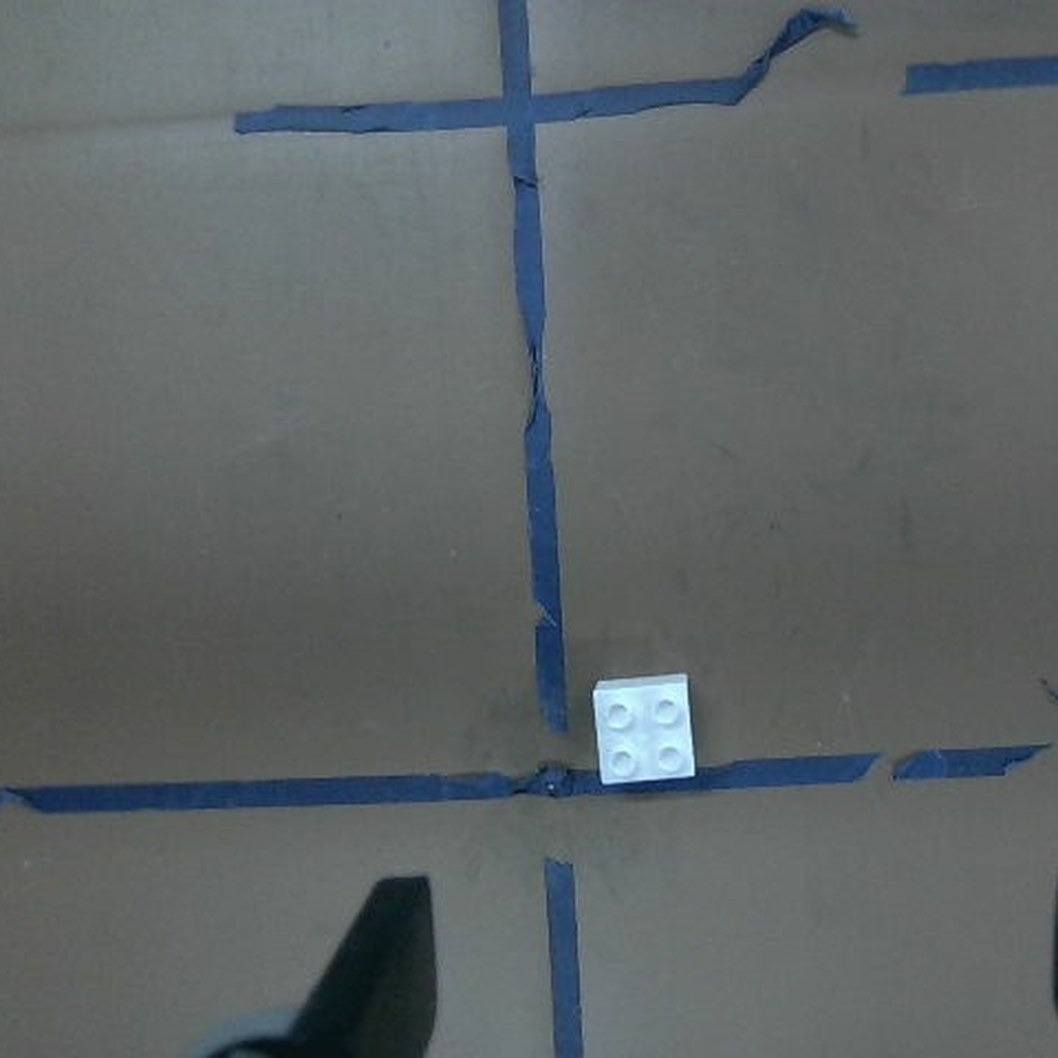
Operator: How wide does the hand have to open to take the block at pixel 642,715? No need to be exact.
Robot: It measures about 0.03 metres.
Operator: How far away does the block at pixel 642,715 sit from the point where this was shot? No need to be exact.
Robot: 0.34 metres.
